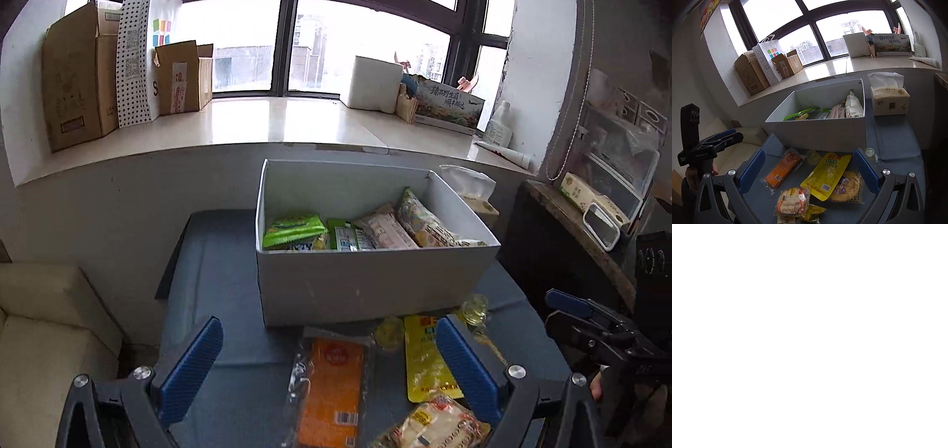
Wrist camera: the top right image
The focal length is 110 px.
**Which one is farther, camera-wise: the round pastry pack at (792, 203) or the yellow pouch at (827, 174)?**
yellow pouch

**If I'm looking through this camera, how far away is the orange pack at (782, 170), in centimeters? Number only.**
27.9

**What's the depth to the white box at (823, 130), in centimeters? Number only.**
23.8

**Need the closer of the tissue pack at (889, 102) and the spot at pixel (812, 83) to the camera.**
tissue pack at (889, 102)

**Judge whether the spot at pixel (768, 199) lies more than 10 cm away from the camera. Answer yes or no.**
Yes

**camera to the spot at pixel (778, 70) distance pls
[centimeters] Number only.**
81.9

